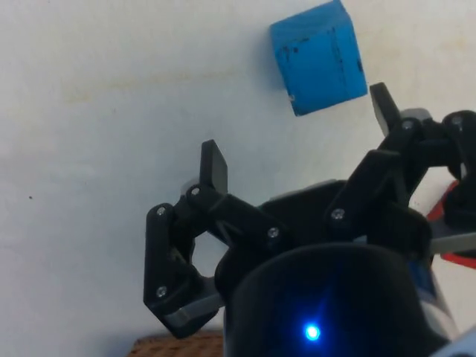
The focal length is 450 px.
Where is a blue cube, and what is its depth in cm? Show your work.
Position in the image: (317, 56)
Edge pixels: (279, 70), (357, 44)
Span in the image = sqrt((357 - 279)^2 + (70 - 44)^2) = 82 px
True span: about 4.8 cm
Depth = focal length * true span / span in the image = 450 * 4.8 / 82 = 26.3 cm
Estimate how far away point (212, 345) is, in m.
0.487
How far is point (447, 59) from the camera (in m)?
0.329
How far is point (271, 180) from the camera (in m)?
0.393
